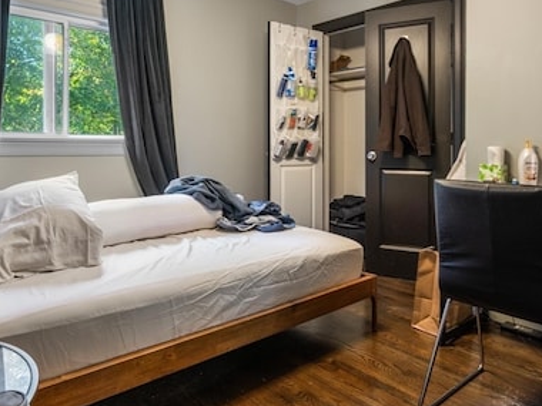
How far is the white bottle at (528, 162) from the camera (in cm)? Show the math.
Opposite edges: (529, 140), (527, 184)
True size ≈ 24.7 cm
Size in pixels = √((529 - 527)² + (184 - 140)²) = 44 px
Focal length ≈ 410 px
Depth = focal length · true size / size in pixels = 410 · 24.7 / 44 = 230.2 cm
